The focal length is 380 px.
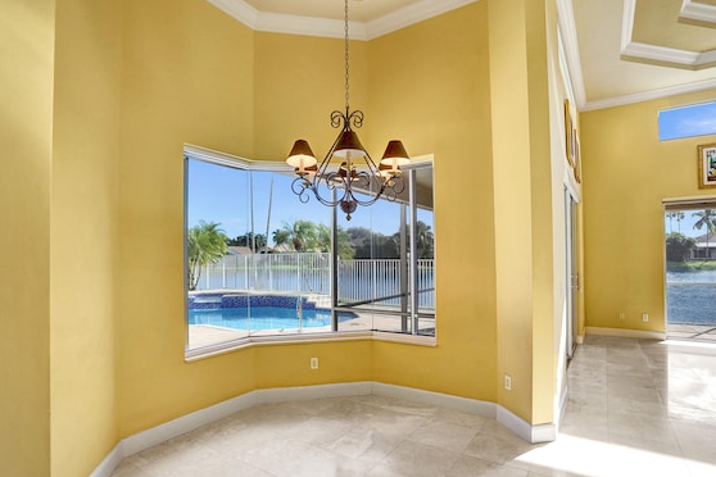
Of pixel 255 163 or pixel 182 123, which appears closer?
pixel 182 123

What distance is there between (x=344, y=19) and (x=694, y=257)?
6232 mm

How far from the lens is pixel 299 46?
3.92 m

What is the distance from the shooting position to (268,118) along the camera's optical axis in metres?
3.80

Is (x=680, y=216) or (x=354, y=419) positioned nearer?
(x=354, y=419)

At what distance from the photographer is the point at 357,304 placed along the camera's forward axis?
4.02 m

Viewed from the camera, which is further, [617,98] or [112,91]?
[617,98]

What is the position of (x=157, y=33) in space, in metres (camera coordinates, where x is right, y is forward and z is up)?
(-1.56, 3.01, 1.59)

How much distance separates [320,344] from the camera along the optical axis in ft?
12.6

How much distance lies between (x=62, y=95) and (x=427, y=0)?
10.2ft

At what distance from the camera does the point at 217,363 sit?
336 centimetres

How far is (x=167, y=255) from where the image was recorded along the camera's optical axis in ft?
9.93

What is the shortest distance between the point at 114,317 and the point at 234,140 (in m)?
1.82

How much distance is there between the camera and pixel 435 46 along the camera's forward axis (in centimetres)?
370

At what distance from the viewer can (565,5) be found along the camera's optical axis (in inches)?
150

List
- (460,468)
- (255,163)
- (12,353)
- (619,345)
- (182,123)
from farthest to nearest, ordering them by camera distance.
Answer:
(619,345) → (255,163) → (182,123) → (460,468) → (12,353)

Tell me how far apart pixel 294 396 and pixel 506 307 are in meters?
2.22

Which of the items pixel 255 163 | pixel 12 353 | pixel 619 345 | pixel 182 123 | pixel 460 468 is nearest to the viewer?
pixel 12 353

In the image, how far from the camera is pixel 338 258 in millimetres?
4092

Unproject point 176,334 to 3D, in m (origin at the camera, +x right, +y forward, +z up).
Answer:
(-1.48, 3.05, -0.78)

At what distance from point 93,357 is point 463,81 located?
363 centimetres

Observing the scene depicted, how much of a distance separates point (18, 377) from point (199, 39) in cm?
318

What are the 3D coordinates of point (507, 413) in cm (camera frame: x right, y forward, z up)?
(125, 309, -147)
